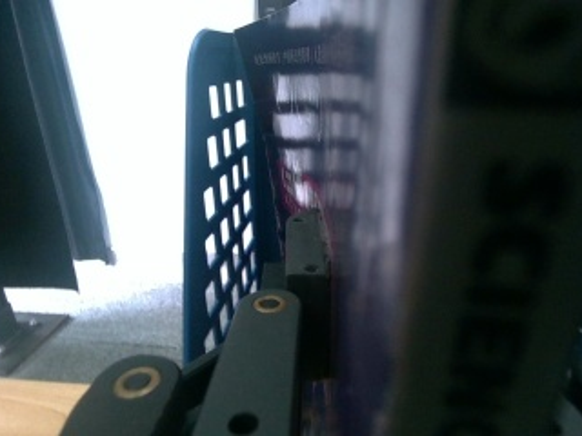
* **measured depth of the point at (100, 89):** 1.53 m
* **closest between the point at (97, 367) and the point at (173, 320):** the point at (97, 367)
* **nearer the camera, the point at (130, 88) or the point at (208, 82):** the point at (208, 82)
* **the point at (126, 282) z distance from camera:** 1.71 m
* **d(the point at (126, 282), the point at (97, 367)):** 0.51 m
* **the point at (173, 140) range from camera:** 1.60 m
